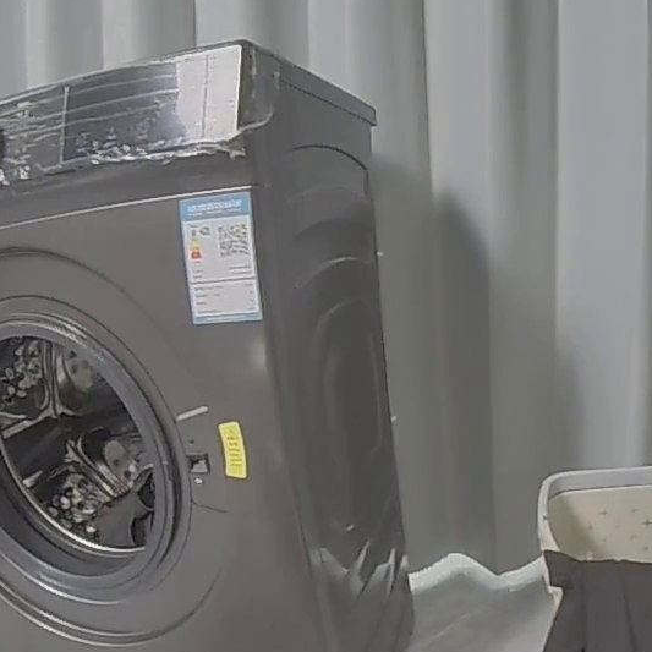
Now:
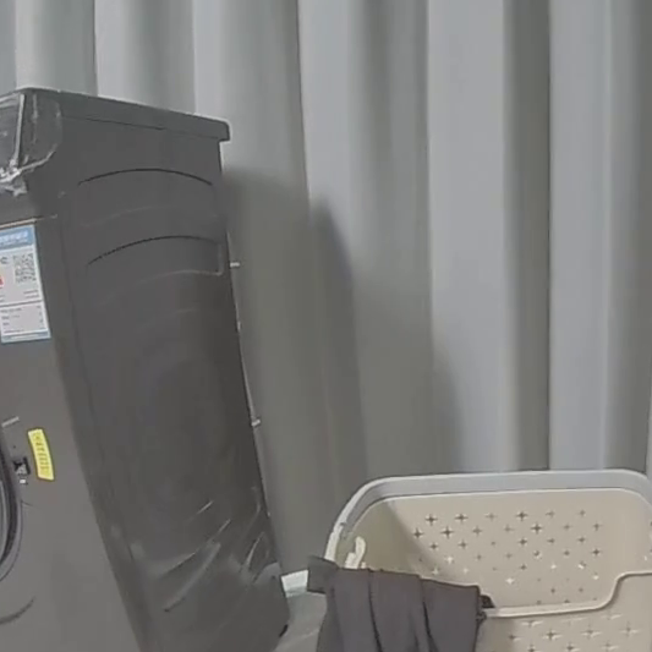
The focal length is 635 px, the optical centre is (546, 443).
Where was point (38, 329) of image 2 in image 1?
[245, 309]
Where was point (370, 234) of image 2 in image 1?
[508, 229]
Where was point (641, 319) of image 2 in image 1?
out of view
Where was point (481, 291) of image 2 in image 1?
[613, 289]
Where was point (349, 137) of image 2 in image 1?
[489, 130]
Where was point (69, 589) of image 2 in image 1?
[244, 598]
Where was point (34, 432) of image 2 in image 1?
[227, 425]
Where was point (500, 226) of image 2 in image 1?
[638, 225]
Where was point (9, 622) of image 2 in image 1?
[155, 637]
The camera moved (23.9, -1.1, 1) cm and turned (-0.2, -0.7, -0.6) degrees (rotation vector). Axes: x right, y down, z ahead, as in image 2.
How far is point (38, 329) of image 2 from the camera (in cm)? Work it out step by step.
Same point in image 1: (245, 309)
Lens distortion: too large to triangulate
Depth by eye: about 50.8 cm
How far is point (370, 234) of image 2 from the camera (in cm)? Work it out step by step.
Same point in image 1: (508, 229)
Lens distortion: too large to triangulate
Depth by eye: about 98.8 cm
